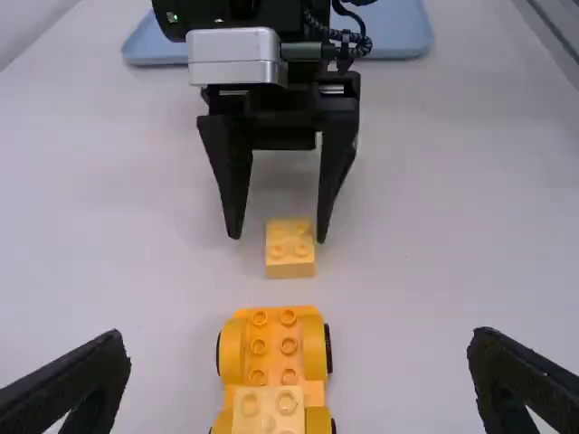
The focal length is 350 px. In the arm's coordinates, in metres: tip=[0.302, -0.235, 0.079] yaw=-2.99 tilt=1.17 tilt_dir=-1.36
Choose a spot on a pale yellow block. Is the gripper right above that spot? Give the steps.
Pale yellow block: pixel (268, 411)
Where the gripper would land: (322, 415)
Offset right in the image ≈ -0.024 m
Offset up in the image ≈ 0.002 m
Image right, in the arm's axes = (cos(yaw), sin(yaw)) = (cos(-2.99), sin(-2.99)) = (-0.989, -0.151)
Image up, in the arm's axes = (-sin(yaw), cos(yaw)) = (0.151, -0.989)
Move = offset right × image right + offset up × image up = -0.024 × (-0.989, -0.151) + 0.002 × (0.151, -0.989) = (0.024, 0.002) m
Goal = tip + move = (0.302, -0.235) + (0.024, 0.002) = (0.326, -0.233) m
Length of the move = √(0.024² + 0.002²) = 0.024 m
Lined up (within 0.02 m)? 0.024 ≥ 0.02, so no
